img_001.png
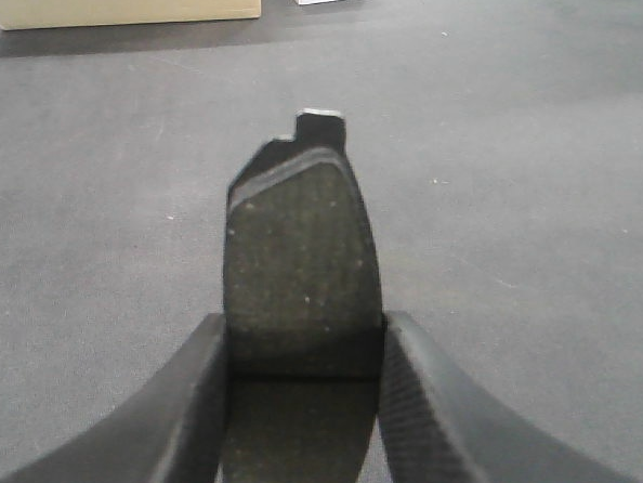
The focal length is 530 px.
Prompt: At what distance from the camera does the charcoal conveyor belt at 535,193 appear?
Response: 56.0cm

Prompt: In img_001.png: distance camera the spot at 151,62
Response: 82.4cm

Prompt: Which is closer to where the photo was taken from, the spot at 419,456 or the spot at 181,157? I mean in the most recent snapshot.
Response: The spot at 419,456

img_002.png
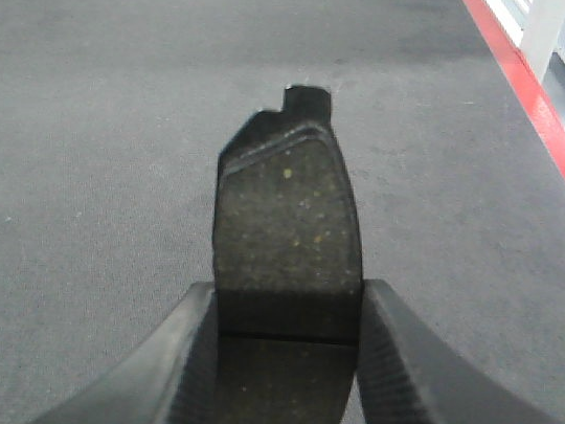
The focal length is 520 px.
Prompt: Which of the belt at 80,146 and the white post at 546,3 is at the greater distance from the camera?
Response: The white post

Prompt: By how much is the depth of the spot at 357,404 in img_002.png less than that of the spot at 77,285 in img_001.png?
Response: 14.8cm

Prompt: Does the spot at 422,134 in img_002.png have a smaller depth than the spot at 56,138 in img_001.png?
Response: Yes

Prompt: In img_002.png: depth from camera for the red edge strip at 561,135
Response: 50.9cm

